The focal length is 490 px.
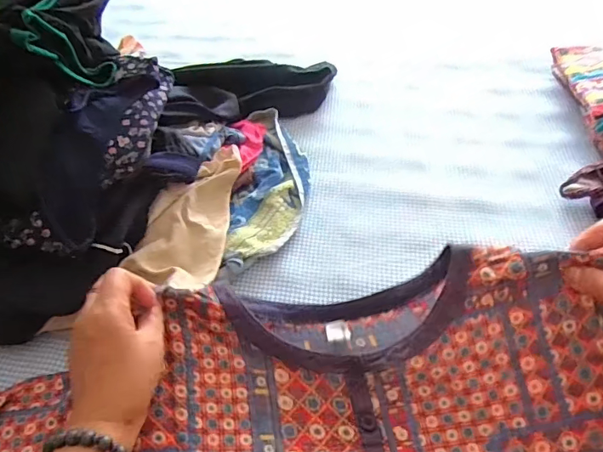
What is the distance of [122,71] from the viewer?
0.52 m

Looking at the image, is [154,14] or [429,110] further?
[154,14]

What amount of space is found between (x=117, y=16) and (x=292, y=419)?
3.127 feet

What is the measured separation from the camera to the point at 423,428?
0.40m

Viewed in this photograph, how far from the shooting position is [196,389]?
39.6cm

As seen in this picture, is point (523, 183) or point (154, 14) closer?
point (523, 183)

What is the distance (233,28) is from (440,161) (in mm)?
768

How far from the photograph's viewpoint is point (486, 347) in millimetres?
403

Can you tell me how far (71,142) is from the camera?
456 millimetres

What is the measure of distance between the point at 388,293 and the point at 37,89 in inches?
15.39

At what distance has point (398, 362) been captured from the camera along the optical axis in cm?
41.0

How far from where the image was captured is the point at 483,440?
0.39 metres

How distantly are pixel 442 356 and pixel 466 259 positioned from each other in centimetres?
8.3

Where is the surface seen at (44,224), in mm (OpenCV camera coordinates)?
(-232, -1, 425)

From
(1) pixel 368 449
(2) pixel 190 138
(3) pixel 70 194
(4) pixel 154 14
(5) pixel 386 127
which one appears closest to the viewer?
(1) pixel 368 449

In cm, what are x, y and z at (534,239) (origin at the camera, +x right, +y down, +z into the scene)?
(25.8, 1.5, 55.9)

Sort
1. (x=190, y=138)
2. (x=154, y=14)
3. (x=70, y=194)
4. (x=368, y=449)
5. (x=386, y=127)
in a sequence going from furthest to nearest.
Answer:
(x=154, y=14) → (x=386, y=127) → (x=190, y=138) → (x=70, y=194) → (x=368, y=449)

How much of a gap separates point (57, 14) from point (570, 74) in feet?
2.24

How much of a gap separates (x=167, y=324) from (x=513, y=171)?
1.560 ft

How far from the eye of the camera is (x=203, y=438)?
1.240 feet

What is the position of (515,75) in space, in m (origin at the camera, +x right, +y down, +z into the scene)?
(0.351, -0.248, 0.824)

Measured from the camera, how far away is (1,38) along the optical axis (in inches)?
17.02

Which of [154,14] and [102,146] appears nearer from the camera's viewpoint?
[102,146]
